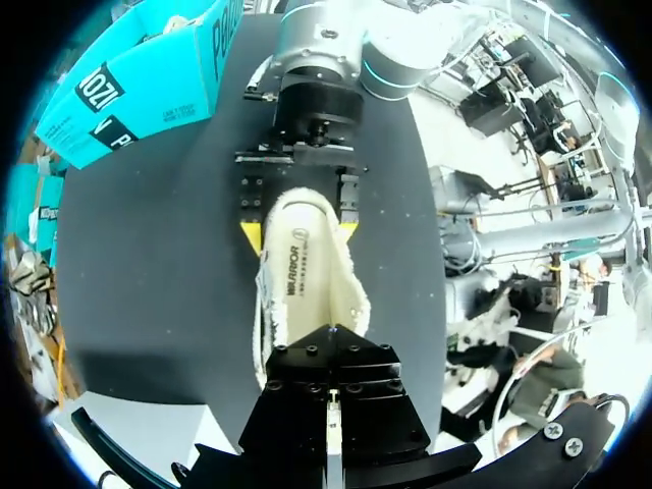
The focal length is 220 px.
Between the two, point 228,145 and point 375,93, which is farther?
point 375,93

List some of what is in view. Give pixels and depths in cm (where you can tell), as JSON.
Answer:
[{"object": "teal shoebox", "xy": [144, 71]}, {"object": "pale insole", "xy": [307, 267], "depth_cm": 22.6}]

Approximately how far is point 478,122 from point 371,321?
2.17m

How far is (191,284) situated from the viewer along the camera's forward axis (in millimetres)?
205

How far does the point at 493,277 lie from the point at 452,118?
1539 mm

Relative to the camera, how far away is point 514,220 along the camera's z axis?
4.997 ft

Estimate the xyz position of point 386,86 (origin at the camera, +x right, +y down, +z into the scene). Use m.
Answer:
(0.090, -0.272, 0.271)

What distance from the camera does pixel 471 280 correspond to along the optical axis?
88.2 cm

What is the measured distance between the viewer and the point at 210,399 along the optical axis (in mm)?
193

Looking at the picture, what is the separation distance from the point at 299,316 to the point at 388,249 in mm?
149

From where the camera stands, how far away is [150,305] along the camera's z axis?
18.3 cm

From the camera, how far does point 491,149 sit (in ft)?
5.62

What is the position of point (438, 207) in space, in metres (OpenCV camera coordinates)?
(0.505, -0.207, 0.923)

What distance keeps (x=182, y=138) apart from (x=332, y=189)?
0.22m

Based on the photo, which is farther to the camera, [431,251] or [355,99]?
[431,251]

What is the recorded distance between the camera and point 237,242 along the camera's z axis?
227mm

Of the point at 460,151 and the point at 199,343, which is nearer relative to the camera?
the point at 199,343

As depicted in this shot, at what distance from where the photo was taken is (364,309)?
154 millimetres
